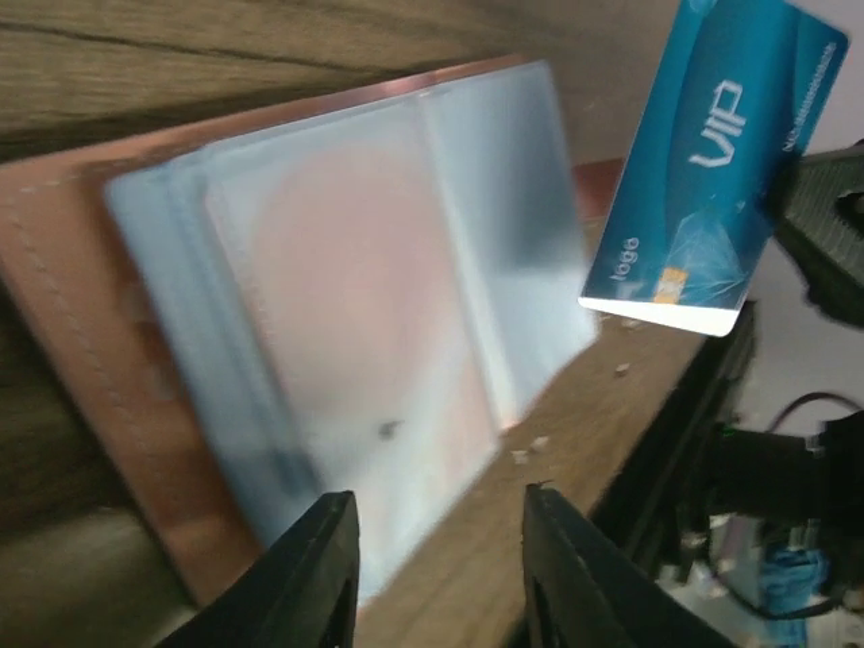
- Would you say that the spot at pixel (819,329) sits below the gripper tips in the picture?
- No.
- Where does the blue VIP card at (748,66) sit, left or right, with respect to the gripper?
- Right.
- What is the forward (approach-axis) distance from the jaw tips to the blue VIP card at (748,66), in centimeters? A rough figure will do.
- Around 8 centimeters.
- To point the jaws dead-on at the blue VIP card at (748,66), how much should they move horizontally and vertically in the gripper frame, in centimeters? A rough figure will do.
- Right: 8 centimeters, up: 8 centimeters.
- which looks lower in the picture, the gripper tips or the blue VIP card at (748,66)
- The gripper tips.
